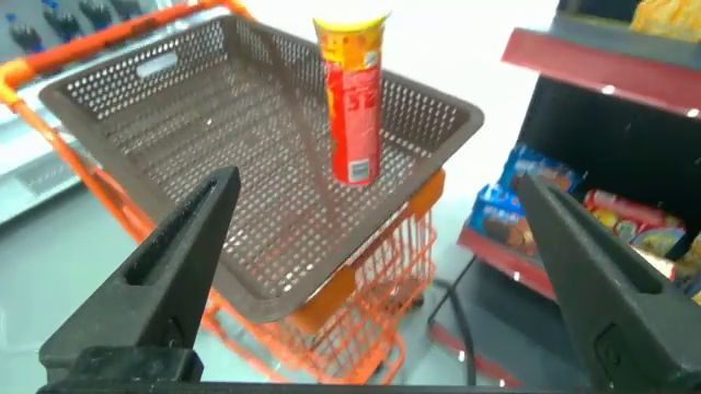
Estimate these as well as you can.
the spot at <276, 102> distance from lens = 23.2 in
